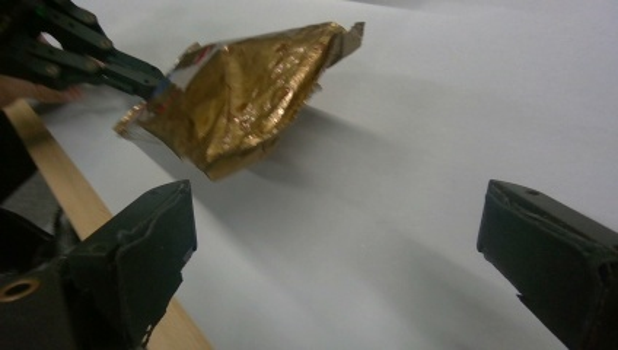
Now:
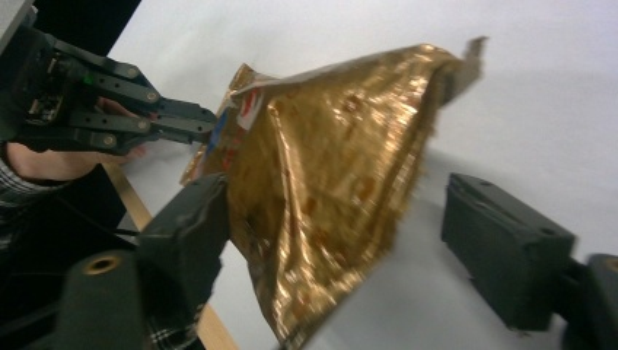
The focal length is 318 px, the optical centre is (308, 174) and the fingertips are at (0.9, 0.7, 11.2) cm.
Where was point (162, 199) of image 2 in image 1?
[90, 147]
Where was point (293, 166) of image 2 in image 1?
[235, 84]
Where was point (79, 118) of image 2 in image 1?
[22, 43]
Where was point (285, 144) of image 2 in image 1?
[231, 70]
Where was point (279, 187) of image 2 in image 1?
[222, 95]
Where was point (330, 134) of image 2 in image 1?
[264, 65]
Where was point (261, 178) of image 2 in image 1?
[208, 91]
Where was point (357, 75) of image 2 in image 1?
[288, 33]
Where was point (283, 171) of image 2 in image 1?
[227, 85]
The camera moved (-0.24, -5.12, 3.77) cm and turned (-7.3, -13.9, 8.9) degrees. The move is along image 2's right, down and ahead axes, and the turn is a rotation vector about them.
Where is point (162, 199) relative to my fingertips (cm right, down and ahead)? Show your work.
Match in image 1: (90, 147)
Lens distortion: small
Corrected for the turn = (90, 147) rotated by (7.3, 13.9, -8.9) degrees = (183, 136)
Parallax in y = 136 - 199 = -63 px
Pixels from centre = 136 - 174 = -38 px
Depth = (focal length * move down - pixels from centre * move ahead) / parallax = (318 * (-5.12) - (-38) * 3.77) / (-63) = (-1628.16 - (-143.26)) / (-63) = -1484.9 / (-63) = 23.6 cm
Right of the camera = (x - centre x) * depth / focal length = (162 - 308) * 23.6 / 318 = -10.8 cm
Down from the camera = (y - centre y) * depth / focal length = (199 - 174) * 23.6 / 318 = 1.9 cm
Offset = (right, down, depth) - fingertips = (-10.8, 1.9, 23.6) - (0.9, 0.7, 11.2) = (-11.7, 1.2, 12.4) cm
Would the fingertips close on that exact spot? no
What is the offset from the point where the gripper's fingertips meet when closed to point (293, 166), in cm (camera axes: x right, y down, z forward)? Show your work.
Match in image 1: (235, 84)
Lens distortion: small
Corrected for the turn = (235, 84) rotated by (7.3, 13.9, -8.9) degrees = (296, 49)
Parallax in y = 49 - 166 = -117 px
Pixels from centre = 49 - 174 = -125 px
Depth = (focal length * move down - pixels from centre * move ahead) / parallax = (318 * (-5.12) - (-125) * 3.77) / (-117) = (-1628.16 - (-471.25)) / (-117) = -1156.91 / (-117) = 9.9 cm
Right of the camera = (x - centre x) * depth / focal length = (293 - 308) * 9.9 / 318 = -0.5 cm
Down from the camera = (y - centre y) * depth / focal length = (166 - 174) * 9.9 / 318 = -0.2 cm
Offset = (right, down, depth) - fingertips = (-0.5, -0.2, 9.9) - (0.9, 0.7, 11.2) = (-1.4, -0.9, -1.3) cm
Would the fingertips close on that exact spot? maybe
